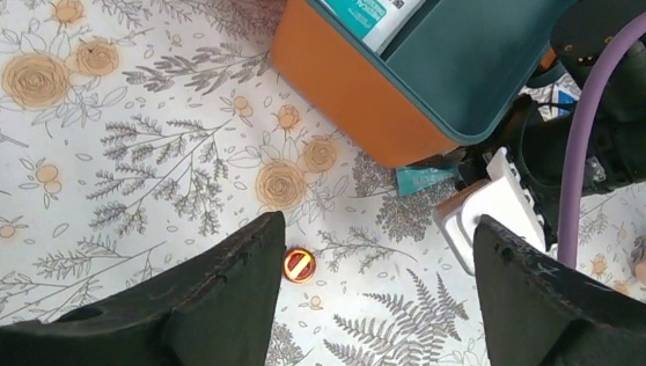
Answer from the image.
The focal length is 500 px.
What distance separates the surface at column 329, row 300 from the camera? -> 394 mm
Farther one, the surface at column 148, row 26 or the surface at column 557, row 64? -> the surface at column 148, row 26
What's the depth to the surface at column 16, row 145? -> 354 mm
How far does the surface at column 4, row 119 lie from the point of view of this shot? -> 355 mm
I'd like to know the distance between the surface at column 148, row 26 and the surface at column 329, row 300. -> 250 mm
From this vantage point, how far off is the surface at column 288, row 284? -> 387 mm
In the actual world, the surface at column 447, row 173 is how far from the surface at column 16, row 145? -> 321 mm
